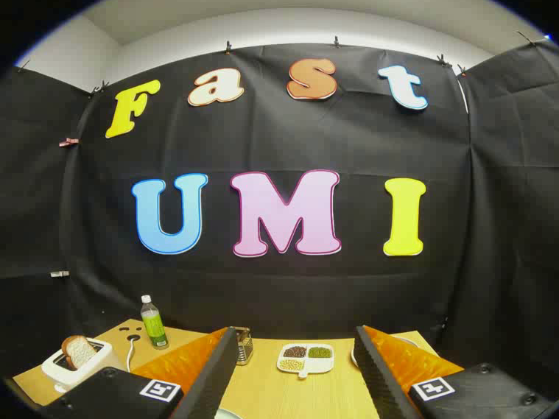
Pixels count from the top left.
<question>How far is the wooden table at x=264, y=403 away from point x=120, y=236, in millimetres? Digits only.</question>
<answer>916</answer>
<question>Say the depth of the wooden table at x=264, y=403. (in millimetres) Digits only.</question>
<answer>374</answer>
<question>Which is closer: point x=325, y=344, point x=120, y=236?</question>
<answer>point x=325, y=344</answer>
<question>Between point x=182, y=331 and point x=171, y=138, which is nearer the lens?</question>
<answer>point x=182, y=331</answer>
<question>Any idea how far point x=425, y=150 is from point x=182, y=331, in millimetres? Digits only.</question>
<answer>1258</answer>
